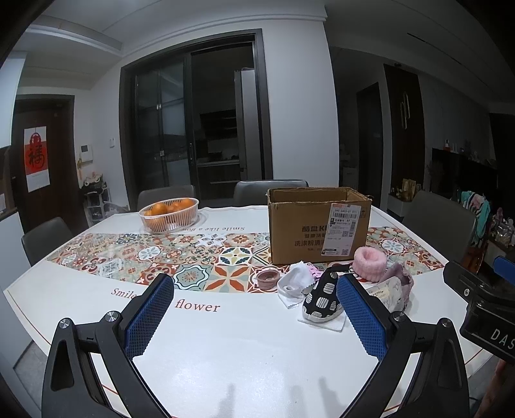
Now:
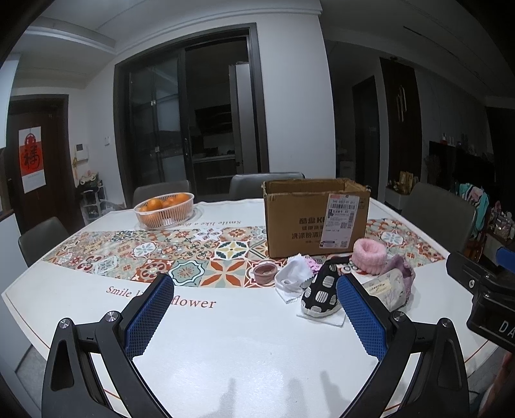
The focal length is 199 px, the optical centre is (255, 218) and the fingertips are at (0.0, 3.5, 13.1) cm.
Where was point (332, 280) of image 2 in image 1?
[332, 287]
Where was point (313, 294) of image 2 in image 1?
[314, 300]
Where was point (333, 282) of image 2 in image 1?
[334, 289]
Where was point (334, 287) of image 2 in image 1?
[334, 294]
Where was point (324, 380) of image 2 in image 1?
[323, 386]
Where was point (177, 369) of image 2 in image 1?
[179, 369]
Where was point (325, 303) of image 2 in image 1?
[325, 309]
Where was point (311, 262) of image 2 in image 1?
[313, 269]
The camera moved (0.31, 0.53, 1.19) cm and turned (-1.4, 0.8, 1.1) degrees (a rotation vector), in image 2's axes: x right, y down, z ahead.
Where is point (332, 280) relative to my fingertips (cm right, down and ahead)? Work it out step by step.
In image 1: (332, 287)
Lens distortion: too large to triangulate
Depth by eye: about 26.3 cm
Right of the camera: about 11.2 cm
Down from the camera: about 8.9 cm
From the fingertips = (right, down, depth) - fingertips = (11.2, 8.9, 26.3) - (0.0, 3.5, 13.1) = (11.2, 5.4, 13.2) cm
Between the fingers? no
